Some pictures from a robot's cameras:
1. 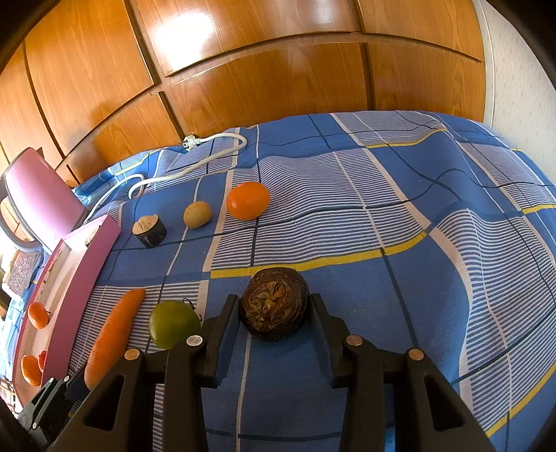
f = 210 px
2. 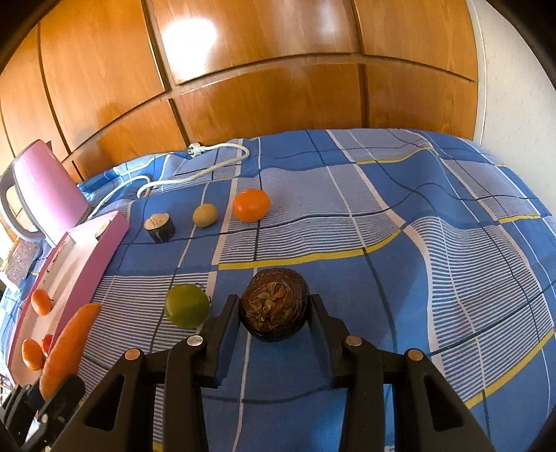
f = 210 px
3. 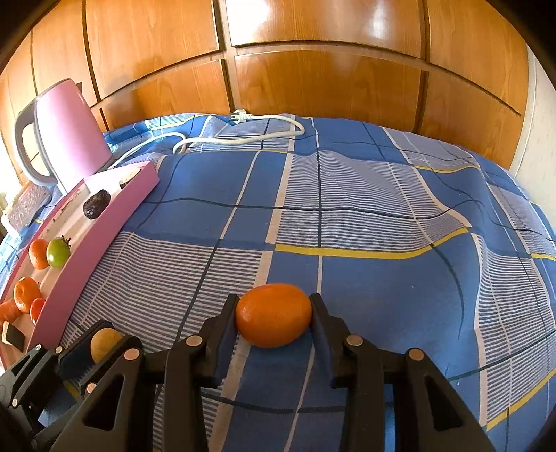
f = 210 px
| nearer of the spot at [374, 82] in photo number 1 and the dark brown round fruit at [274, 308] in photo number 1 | the dark brown round fruit at [274, 308] in photo number 1 |
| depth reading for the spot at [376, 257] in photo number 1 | 0.133 meters |
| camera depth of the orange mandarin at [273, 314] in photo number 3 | 0.095 meters |
